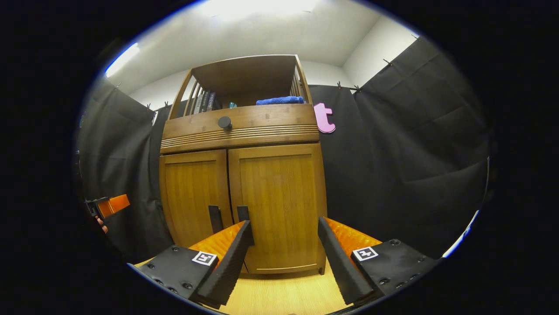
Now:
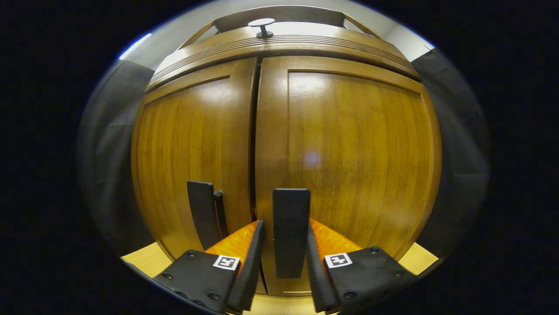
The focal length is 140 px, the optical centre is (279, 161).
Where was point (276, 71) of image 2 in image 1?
[235, 159]
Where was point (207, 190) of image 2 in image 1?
[216, 207]
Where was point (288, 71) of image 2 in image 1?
[240, 159]
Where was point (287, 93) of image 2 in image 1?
[239, 170]
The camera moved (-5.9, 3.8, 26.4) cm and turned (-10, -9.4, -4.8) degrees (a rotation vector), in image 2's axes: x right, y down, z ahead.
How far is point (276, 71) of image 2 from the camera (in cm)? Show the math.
Match in image 1: (235, 159)
Lens distortion: too large to triangulate
Estimated depth: about 13.5 cm
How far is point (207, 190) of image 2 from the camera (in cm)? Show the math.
Match in image 1: (216, 207)
Lens distortion: too large to triangulate
Estimated depth: about 11.0 cm
